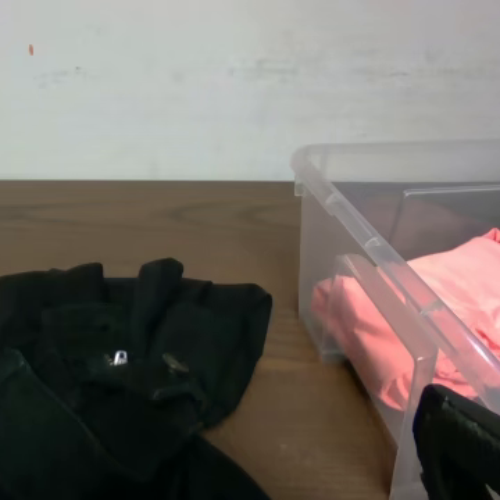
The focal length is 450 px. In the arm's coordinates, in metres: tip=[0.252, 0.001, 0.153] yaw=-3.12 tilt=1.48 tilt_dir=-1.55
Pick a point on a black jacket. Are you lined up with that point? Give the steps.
Black jacket: at (120, 363)
Going straight down, the gripper lands: below the image
Gap right in the image ≈ -0.038 m
Gap up in the image ≈ 0.113 m
Image right, in the arm's axes = (cos(yaw), sin(yaw)) = (cos(-3.12), sin(-3.12)) = (-1.000, -0.022)
Image up, in the arm's axes = (-sin(yaw), cos(yaw)) = (0.022, -1.000)
Move = gap right × image right + gap up × image up = -0.038 × (-1.000, -0.022) + 0.113 × (0.022, -1.000) = (0.040, -0.112) m
Target = tip + move = (0.252, 0.001) + (0.040, -0.112) = (0.292, -0.111) m
Length of the move = √(0.040² + (-0.112)²) = 0.119 m
Lined up (within 0.02 m)? 0.119 ≥ 0.02, so no
